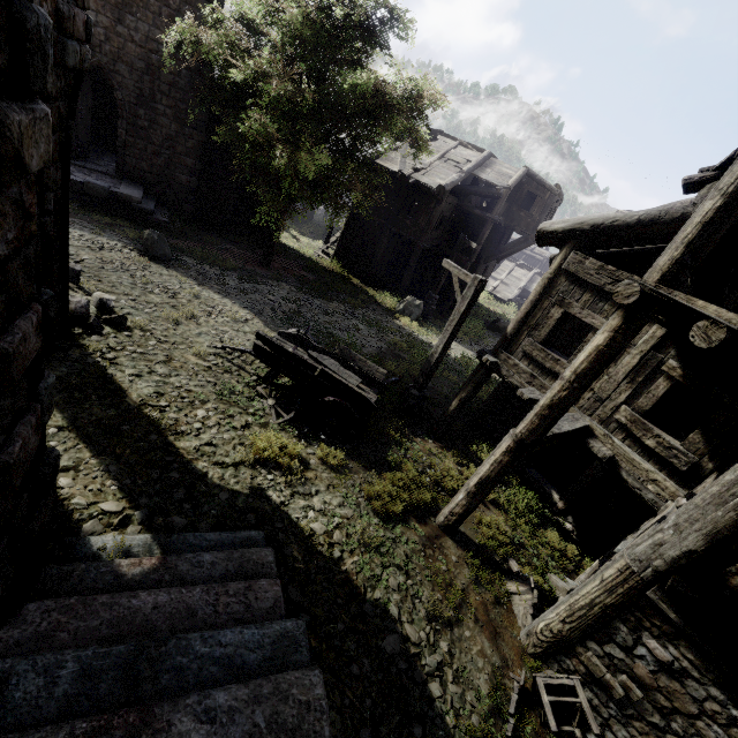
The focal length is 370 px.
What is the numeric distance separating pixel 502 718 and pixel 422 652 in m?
1.20

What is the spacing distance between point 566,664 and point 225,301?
40.2 ft

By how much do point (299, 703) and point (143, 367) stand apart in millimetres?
6734

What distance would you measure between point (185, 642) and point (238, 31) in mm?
18913

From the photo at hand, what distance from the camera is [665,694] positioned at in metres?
4.55

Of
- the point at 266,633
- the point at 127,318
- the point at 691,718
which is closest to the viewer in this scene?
the point at 266,633

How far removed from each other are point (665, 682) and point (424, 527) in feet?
12.3

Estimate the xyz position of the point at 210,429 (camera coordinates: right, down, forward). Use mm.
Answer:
(-2922, 1116, 6801)

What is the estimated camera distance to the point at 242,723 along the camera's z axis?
102 inches

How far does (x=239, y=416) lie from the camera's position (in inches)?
295

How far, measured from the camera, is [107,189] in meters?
15.3

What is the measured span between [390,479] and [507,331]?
4.59 metres

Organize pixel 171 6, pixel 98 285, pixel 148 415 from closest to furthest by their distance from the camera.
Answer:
pixel 148 415
pixel 98 285
pixel 171 6

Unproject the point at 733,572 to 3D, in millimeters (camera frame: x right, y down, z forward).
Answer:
(4095, 2284, 4141)

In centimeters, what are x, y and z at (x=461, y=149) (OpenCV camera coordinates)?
(580, -1373, 2306)

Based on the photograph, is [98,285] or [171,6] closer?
[98,285]

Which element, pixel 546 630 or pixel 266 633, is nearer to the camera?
pixel 266 633

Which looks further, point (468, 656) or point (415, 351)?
point (415, 351)

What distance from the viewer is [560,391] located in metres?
5.61

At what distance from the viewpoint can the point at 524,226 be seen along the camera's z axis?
2311cm

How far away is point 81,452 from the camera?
524 centimetres

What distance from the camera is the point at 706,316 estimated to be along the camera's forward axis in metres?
4.28

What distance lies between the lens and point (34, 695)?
8.29ft
